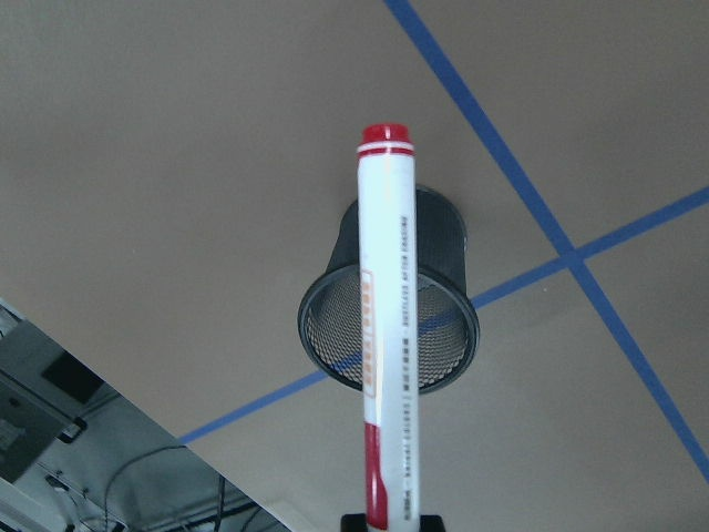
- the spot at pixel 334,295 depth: 29 cm
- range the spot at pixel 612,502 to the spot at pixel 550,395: 16 cm
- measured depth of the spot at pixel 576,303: 36 cm
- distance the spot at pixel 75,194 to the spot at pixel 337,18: 23 cm
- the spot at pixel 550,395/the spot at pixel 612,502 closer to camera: the spot at pixel 550,395
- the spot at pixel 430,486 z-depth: 50 cm
